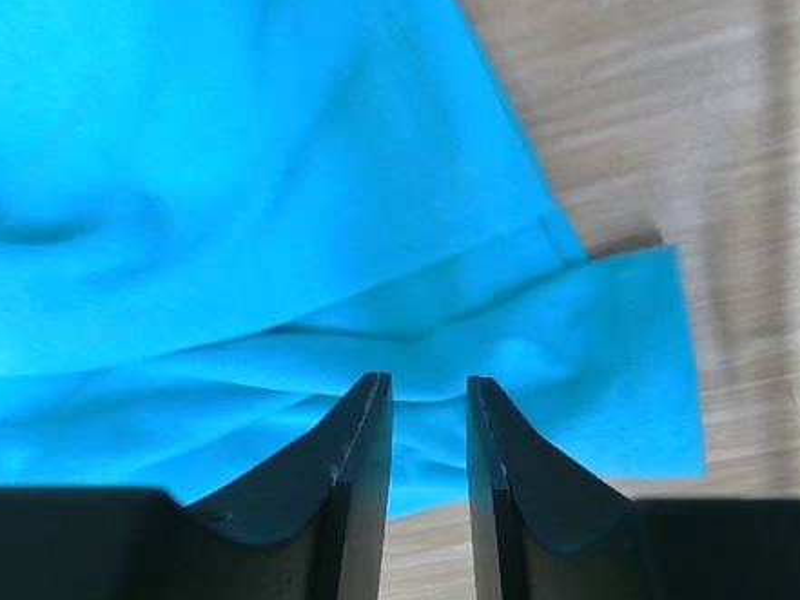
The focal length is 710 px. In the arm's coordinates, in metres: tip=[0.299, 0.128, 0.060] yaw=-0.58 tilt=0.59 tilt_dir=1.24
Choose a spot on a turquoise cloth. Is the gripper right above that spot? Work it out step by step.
Turquoise cloth: at (195, 165)
Spot straight below the gripper: (453, 332)
Gap right in the picture ≈ -0.069 m
Gap up in the picture ≈ 0.042 m
Picture right, in the arm's axes = (cos(yaw), sin(yaw)) = (cos(-0.58), sin(-0.58)) = (0.836, -0.548)
Picture up, in the arm's axes = (-sin(yaw), cos(yaw)) = (0.548, 0.836)
Move = gap right * picture right + gap up * picture up = -0.069 * (0.836, -0.548) + 0.042 * (0.548, 0.836) = (-0.035, 0.073) m
New position = tip + move = (0.299, 0.128) + (-0.035, 0.073) = (0.264, 0.201) m
Length of the move = sqrt((-0.035)^2 + 0.073^2) = 0.081 m
Lined up (within 0.02 m)? 0.081 >= 0.02, so no
